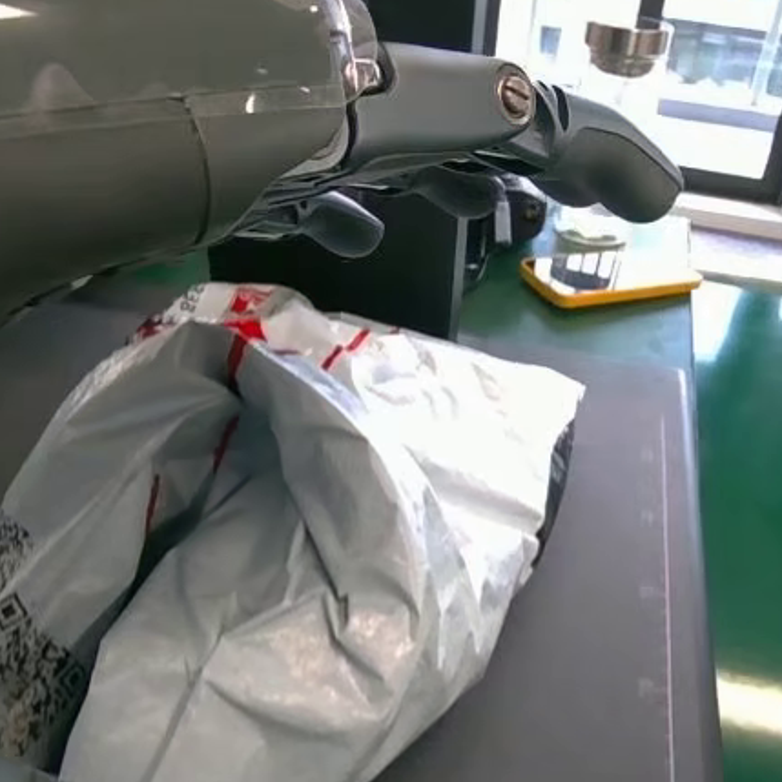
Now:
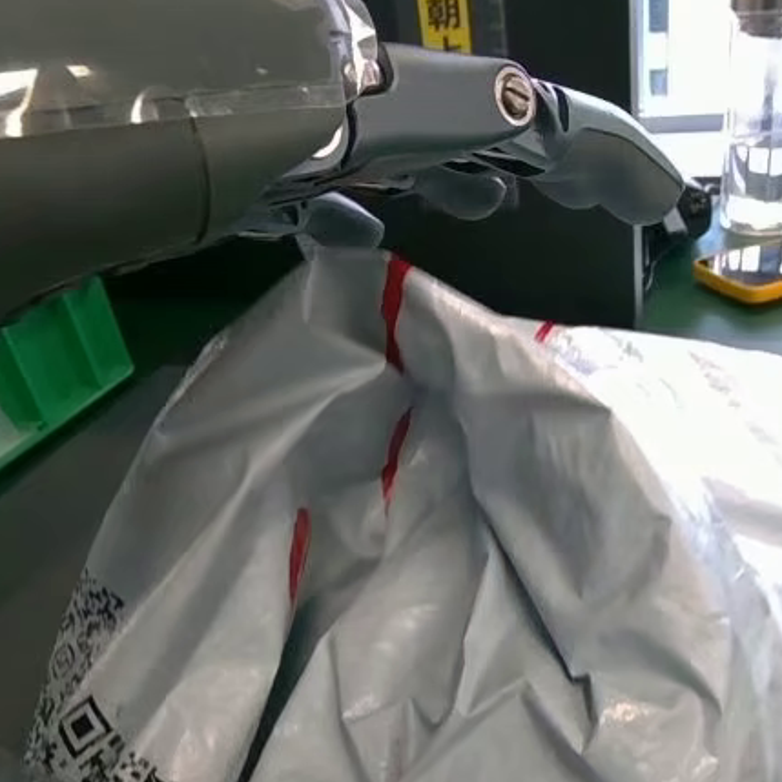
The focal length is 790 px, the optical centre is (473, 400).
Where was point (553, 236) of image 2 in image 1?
[384, 244]
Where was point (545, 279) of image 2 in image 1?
[374, 278]
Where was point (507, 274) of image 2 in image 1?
[343, 269]
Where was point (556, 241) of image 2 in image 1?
[387, 249]
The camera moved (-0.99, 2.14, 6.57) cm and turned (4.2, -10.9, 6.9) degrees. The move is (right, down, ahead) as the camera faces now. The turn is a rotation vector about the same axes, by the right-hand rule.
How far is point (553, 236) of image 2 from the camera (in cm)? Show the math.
In image 1: (384, 244)
Lens distortion: small
Without the rotation = (384, 244) rotated by (-4.2, 10.9, -6.9) degrees = (520, 307)
Parallax in y = 307 - 236 = 71 px
Pixels from centre = 307 - 400 = -93 px
Depth = (focal length · move down - pixels from centre · move ahead) / parallax = (790 · 2.14 - (-93) · 6.57) / 71 = (1690.6 - (-611.01)) / 71 = 2301.61 / 71 = 32.4 cm
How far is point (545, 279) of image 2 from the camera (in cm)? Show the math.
In image 1: (374, 278)
Lens distortion: small
Without the rotation = (374, 278) rotated by (-4.2, 10.9, -6.9) degrees = (515, 341)
Parallax in y = 341 - 279 = 62 px
Pixels from centre = 341 - 400 = -59 px
Depth = (focal length · move down - pixels from centre · move ahead) / parallax = (790 · 2.14 - (-59) · 6.57) / 62 = (1690.6 - (-387.63)) / 62 = 2078.23 / 62 = 33.5 cm
